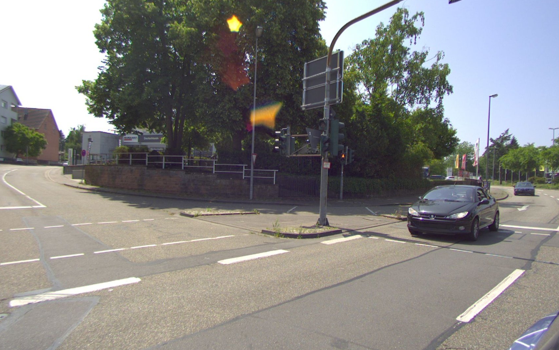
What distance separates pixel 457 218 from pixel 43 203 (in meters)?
16.0

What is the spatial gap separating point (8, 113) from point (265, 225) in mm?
76896

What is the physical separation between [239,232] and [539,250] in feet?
22.8

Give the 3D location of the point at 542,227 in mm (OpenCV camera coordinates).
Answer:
(8211, 1595, 10659)

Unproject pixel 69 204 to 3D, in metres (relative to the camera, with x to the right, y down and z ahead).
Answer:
(-9.56, 1.28, 14.40)

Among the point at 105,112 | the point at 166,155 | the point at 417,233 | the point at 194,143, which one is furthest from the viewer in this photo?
the point at 194,143

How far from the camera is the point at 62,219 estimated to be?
34.2ft

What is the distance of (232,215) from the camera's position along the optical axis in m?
12.6

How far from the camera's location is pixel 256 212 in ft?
43.8

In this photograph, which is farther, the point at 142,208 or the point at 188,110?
the point at 188,110

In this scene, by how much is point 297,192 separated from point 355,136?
5827 mm

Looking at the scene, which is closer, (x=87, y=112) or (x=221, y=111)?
(x=221, y=111)

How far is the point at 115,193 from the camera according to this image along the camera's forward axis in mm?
21422

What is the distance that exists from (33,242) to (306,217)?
8.52 meters

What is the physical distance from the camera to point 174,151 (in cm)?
2676

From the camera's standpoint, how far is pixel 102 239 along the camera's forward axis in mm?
7480

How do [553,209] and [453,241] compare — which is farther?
[553,209]

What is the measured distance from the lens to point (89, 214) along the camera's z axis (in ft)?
38.1

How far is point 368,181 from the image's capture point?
2281 centimetres

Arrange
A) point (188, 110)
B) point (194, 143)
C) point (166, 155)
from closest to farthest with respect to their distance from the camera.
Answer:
point (166, 155) → point (188, 110) → point (194, 143)

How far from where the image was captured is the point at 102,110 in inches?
1088

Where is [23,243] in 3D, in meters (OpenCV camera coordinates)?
(-5.54, 1.43, 6.79)

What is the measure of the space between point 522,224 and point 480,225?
162 inches
